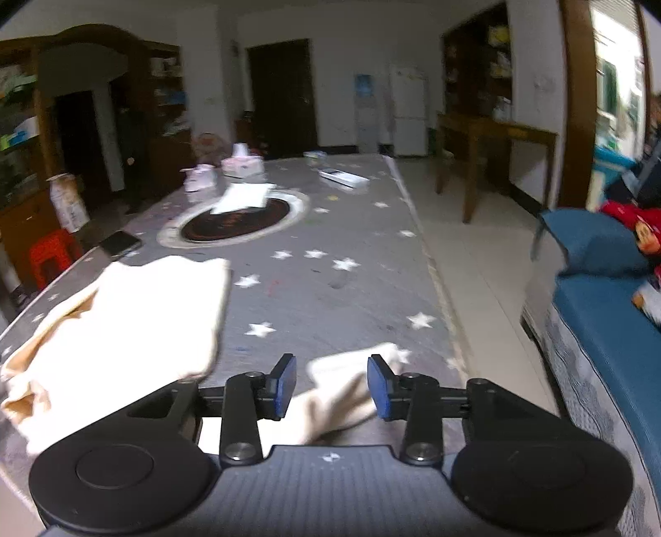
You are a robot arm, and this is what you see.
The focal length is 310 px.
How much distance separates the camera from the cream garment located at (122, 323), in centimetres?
29.5
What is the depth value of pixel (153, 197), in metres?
3.562
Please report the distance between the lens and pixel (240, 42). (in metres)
3.734
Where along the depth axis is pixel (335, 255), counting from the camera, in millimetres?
389
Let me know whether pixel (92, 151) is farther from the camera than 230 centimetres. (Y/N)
Y
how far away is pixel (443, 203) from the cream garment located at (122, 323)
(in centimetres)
242.0
